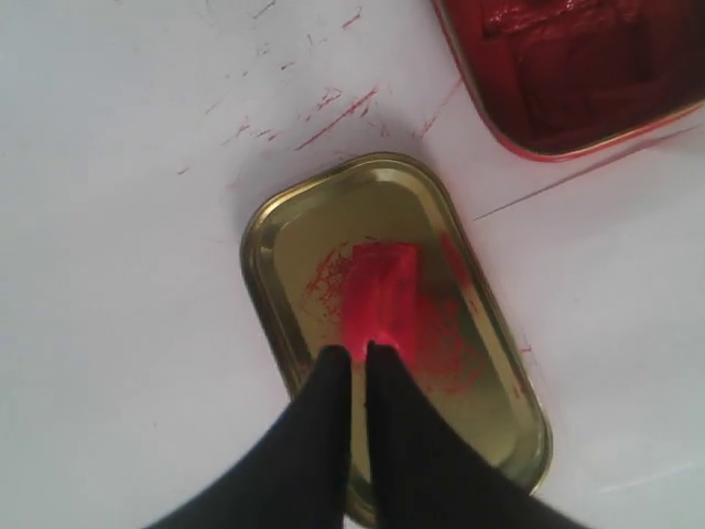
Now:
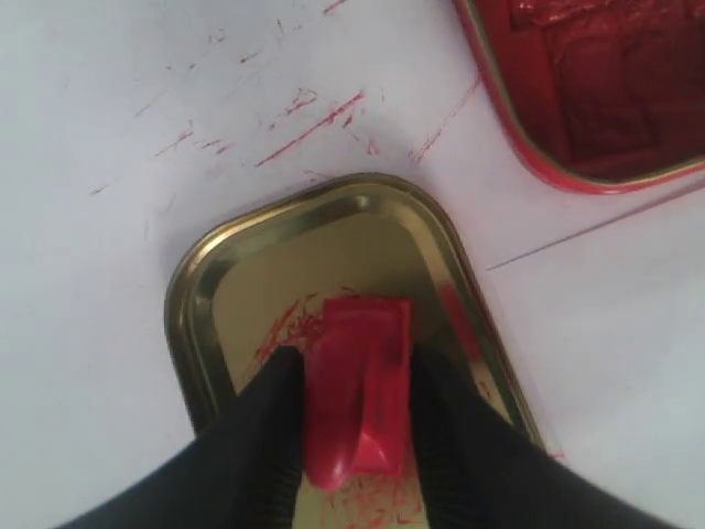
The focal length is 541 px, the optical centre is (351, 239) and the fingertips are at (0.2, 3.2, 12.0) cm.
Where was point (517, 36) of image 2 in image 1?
[488, 43]
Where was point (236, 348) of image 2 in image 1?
[292, 283]
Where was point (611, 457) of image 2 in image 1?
[566, 349]
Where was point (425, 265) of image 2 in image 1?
[427, 218]
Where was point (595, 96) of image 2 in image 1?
[548, 87]
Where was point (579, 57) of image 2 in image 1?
[536, 57]
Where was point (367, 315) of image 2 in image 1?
[384, 256]
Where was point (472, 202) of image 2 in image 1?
[460, 170]
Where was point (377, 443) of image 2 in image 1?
[392, 338]
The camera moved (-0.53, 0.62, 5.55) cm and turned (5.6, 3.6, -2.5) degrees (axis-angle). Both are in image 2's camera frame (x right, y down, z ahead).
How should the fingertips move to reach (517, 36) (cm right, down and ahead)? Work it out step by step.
Match in image 1: (488, 43)
Lens distortion: small
Corrected for the turn = (488, 43) rotated by (-5.6, -3.6, 2.5) degrees = (456, 108)
Parallax in y = 108 - 36 = 72 px
Pixels from centre = 108 - 239 = -131 px
Depth = (focal length × move down - pixels from centre × move ahead) / parallax = (541 × 0.62 - (-131) × 5.55) / 72 = (335.42 - (-727.05)) / 72 = 1062.47 / 72 = 14.8 cm
Right of the camera = (x - centre x) × depth / focal length = (517 - 351) × 14.8 / 541 = 4.5 cm
Down from the camera = (y - centre y) × depth / focal length = (36 - 239) × 14.8 / 541 = -5.6 cm
From the fingertips = (right, down, depth) - fingertips = (4.5, -5.6, 14.8) - (0.2, 3.2, 12.0) = (4.3, -8.8, 2.8) cm
Is that point where the fingertips would close? no
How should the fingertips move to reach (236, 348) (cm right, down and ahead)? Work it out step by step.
Match in image 1: (292, 283)
Lens distortion: small
Corrected for the turn = (292, 283) rotated by (-5.6, -3.6, 2.5) degrees = (253, 334)
Parallax in x = 253 - 236 = 17 px
Pixels from centre = 253 - 351 = -98 px
Depth = (focal length × move right - pixels from centre × move ahead) / parallax = (541 × (-0.53) - (-98) × 5.55) / 17 = (-286.73 - (-543.9)) / 17 = 257.17 / 17 = 15.1 cm
Right of the camera = (x - centre x) × depth / focal length = (236 - 351) × 15.1 / 541 = -3.2 cm
Down from the camera = (y - centre y) × depth / focal length = (348 - 239) × 15.1 / 541 = 3.0 cm
From the fingertips = (right, down, depth) - fingertips = (-3.2, 3.0, 15.1) - (0.2, 3.2, 12.0) = (-3.4, -0.2, 3.1) cm
Is that point where the fingertips would close? no
